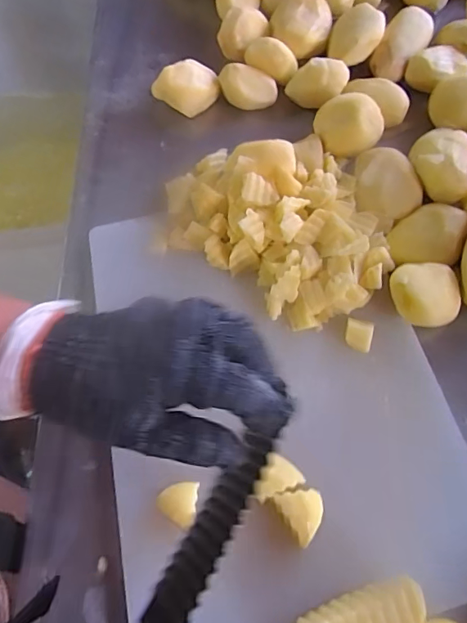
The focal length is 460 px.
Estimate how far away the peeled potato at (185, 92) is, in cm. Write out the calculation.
Endpoints: (161, 70), (214, 103)
Actual span ≈ 6.9 cm
Apparent span = √((214 - 161)² + (103 - 70)²) = 62 px
Distance = focal length × actual span / apparent span = 460 × 6.9 / 62 = 51.2 cm
